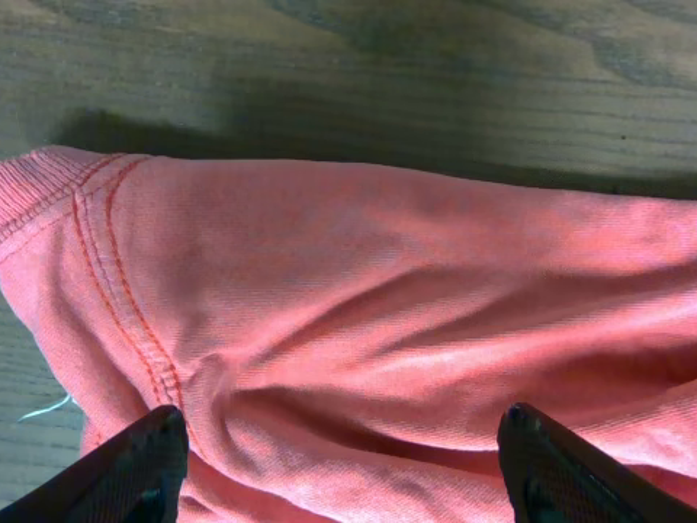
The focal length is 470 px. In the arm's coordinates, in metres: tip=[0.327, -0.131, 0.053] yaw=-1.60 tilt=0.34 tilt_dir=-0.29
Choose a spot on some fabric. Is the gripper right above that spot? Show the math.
Fabric: pixel (339, 304)
Where the gripper would land: (326, 354)
Offset right in the image: about 0.004 m
Offset up in the image: about 0.015 m
Image right, in the arm's axes = (cos(yaw), sin(yaw)) = (cos(-1.60), sin(-1.60)) = (-0.029, -1.000)
Image up, in the arm's axes = (-sin(yaw), cos(yaw)) = (1.000, -0.029)
Move = offset right * image right + offset up * image up = 0.004 * (-0.029, -1.000) + 0.015 * (1.000, -0.029) = (0.015, -0.004) m
Goal = tip + move = (0.327, -0.131) + (0.015, -0.004) = (0.342, -0.135) m
Length of the move = sqrt(0.015^2 + (-0.004)^2) = 0.016 m
Lined up (within 0.02 m)? 0.016 < 0.02, so yes
